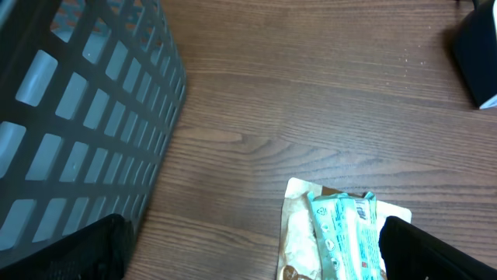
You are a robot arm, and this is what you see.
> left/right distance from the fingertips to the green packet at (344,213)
Right by 0.108 meters
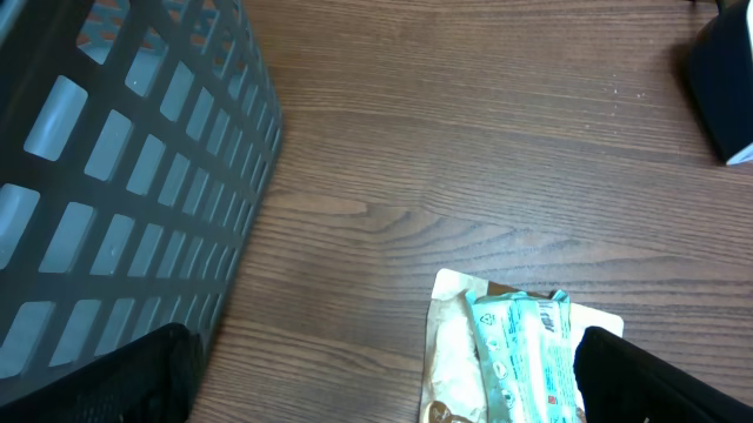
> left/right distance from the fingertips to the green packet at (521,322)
Right by 0.108 meters
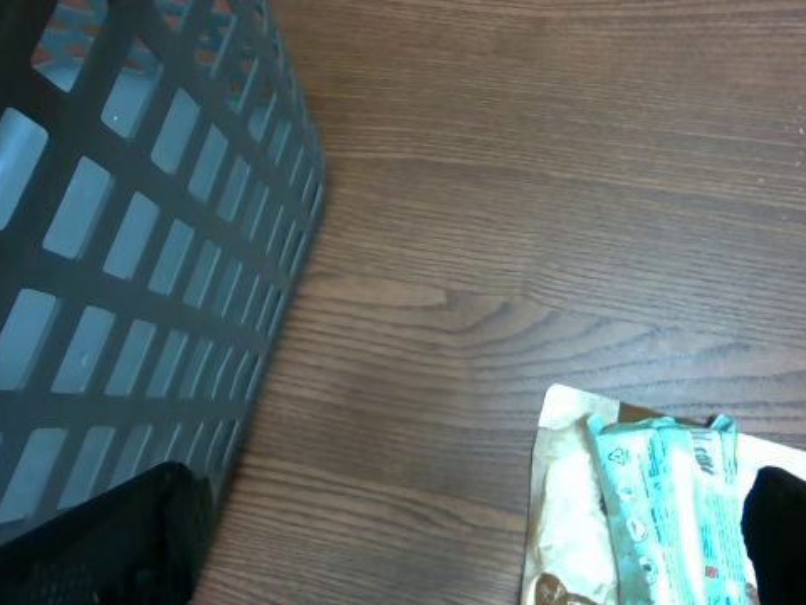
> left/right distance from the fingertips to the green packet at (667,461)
Right by 0.108 meters
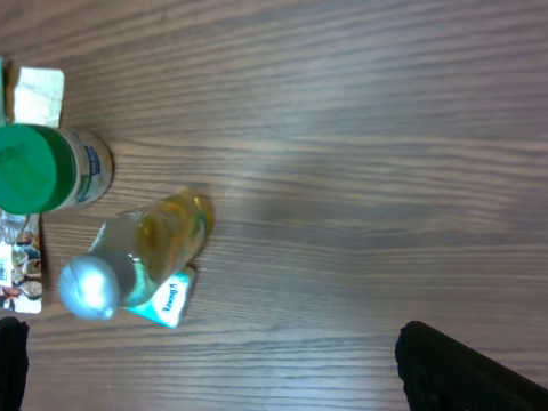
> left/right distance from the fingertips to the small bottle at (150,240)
Left by 0.040 meters
